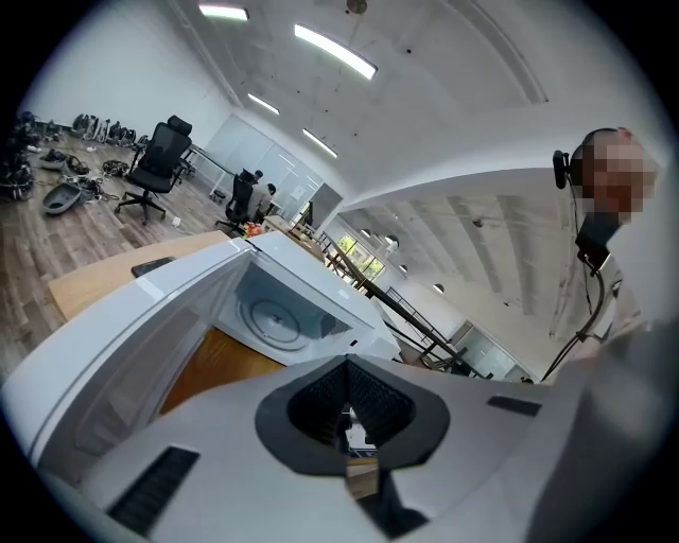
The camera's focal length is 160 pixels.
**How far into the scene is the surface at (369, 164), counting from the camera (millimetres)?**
4199 mm

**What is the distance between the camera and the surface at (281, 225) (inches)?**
82.2 in

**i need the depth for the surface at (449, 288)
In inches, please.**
207.0 in

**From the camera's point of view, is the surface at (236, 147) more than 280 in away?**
nope

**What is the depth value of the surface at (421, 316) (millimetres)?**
5656 mm

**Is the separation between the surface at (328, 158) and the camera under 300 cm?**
nope

